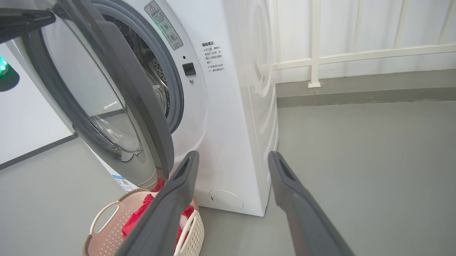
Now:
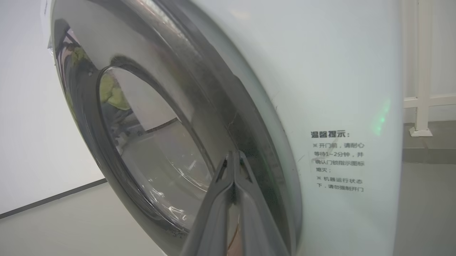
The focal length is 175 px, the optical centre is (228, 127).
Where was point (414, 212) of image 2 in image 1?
[301, 132]
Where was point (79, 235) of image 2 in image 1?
[36, 193]
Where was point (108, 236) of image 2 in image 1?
[68, 188]
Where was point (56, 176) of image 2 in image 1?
out of view
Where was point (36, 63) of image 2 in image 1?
out of view
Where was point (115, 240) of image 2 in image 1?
[77, 189]
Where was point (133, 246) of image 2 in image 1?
[97, 188]
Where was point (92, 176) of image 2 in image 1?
[32, 144]
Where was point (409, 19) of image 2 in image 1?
out of view
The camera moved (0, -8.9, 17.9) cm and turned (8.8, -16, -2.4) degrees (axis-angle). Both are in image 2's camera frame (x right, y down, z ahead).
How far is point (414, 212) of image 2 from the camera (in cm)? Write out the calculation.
Match in image 1: (301, 132)
Lens distortion: too large to triangulate
Depth by eye ≈ 46.3 cm
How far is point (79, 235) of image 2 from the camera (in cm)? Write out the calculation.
Match in image 1: (36, 193)
Lens distortion: too large to triangulate
Depth by eye ≈ 78.7 cm
